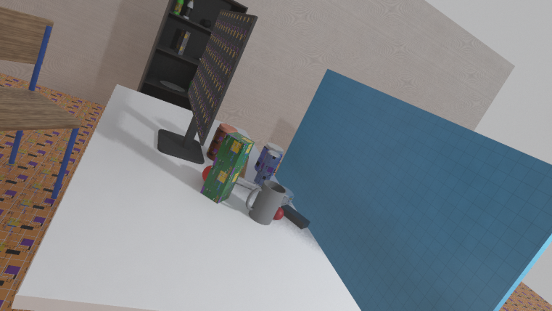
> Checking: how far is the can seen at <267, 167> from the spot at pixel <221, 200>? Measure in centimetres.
28.3 centimeters
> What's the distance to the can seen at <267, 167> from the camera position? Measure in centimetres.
127.0 centimeters
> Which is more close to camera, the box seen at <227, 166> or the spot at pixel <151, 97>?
the box seen at <227, 166>
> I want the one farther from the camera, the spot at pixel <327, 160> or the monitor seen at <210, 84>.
the spot at pixel <327, 160>
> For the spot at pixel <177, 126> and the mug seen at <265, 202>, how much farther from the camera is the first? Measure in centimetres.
49.4 centimeters
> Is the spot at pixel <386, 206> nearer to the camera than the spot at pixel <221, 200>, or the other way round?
the spot at pixel <221, 200>
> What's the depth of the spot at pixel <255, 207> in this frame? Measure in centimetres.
102.5 centimeters
